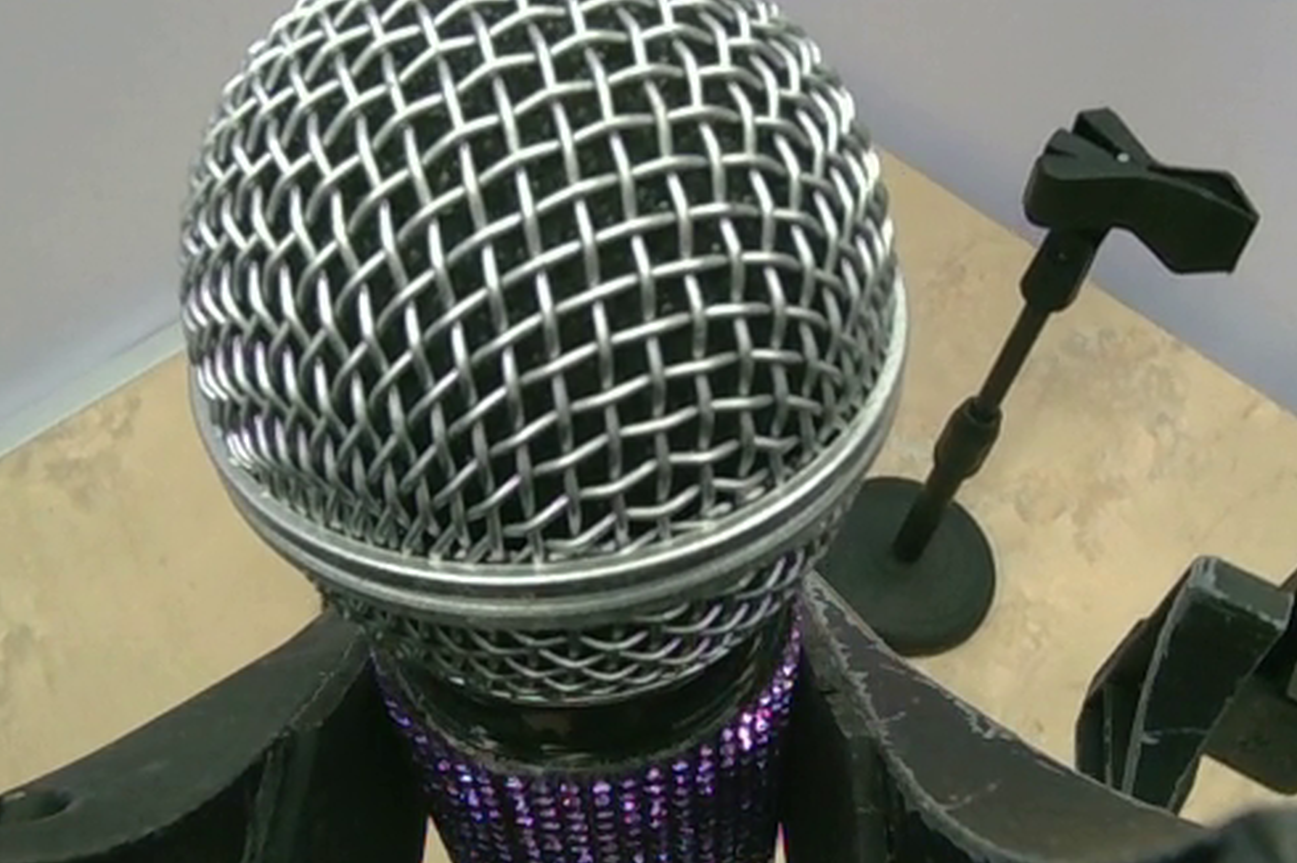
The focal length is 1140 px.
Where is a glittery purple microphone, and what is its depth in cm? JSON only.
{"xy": [546, 324], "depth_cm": 6.4}
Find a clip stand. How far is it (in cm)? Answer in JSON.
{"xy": [911, 554], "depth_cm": 63.5}
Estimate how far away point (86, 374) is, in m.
0.667
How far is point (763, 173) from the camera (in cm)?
6.8
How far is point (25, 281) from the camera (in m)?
0.618
